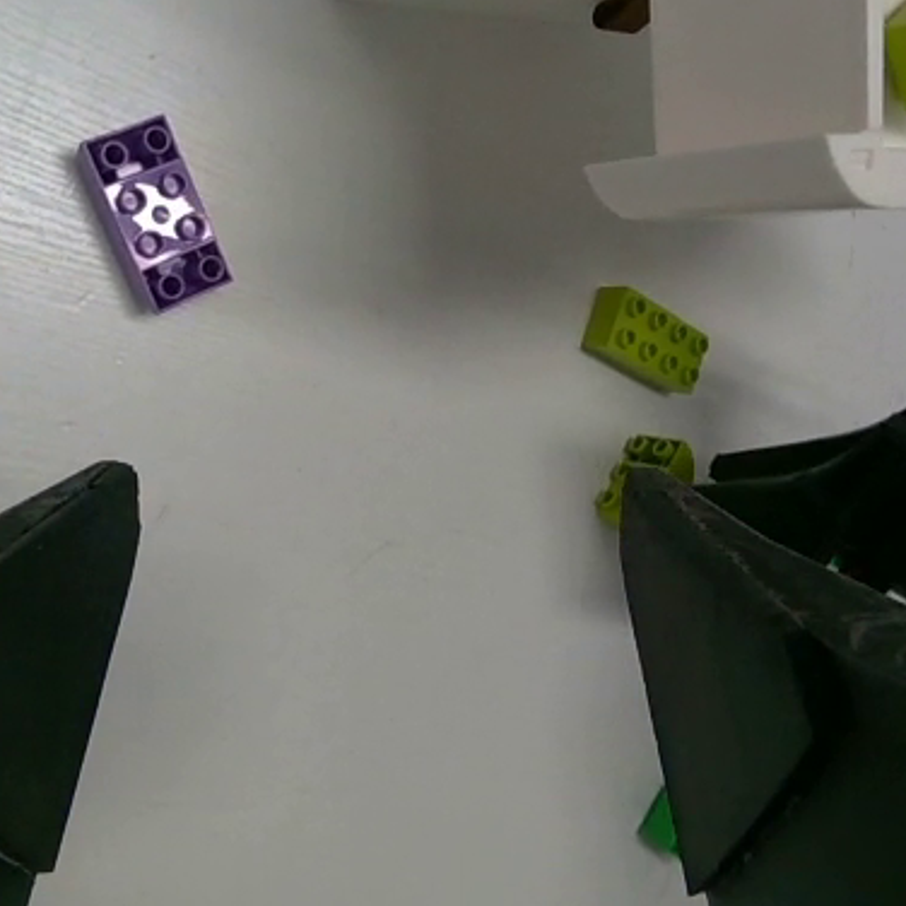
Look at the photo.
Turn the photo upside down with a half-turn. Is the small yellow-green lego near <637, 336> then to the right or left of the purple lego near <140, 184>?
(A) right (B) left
(B)
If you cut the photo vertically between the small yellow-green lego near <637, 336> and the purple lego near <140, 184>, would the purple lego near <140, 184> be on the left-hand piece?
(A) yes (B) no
(A)
